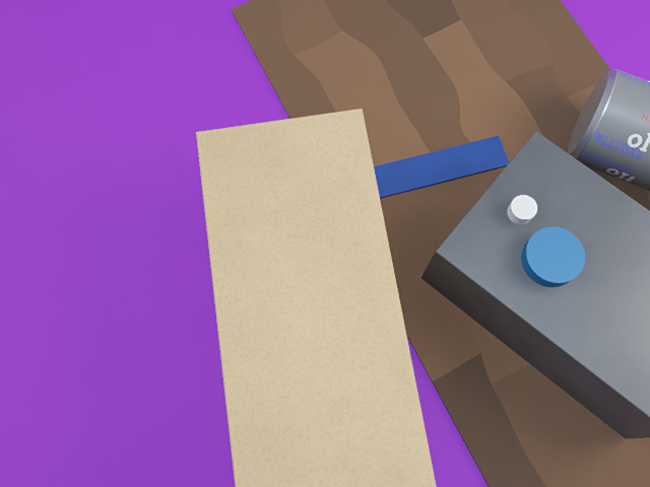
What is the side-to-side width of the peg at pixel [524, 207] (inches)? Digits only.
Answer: 0.7
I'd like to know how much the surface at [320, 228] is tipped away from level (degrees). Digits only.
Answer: 0
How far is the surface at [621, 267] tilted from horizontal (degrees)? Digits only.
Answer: 0
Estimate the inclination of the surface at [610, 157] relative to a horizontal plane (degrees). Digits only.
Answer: 73
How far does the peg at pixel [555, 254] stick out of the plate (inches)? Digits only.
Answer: 0.5
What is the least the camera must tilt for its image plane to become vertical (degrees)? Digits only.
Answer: 72
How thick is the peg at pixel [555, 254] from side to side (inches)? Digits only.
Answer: 1.5
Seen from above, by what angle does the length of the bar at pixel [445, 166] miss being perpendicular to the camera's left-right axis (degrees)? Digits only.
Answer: 75
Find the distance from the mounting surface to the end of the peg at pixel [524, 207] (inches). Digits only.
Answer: 0.4
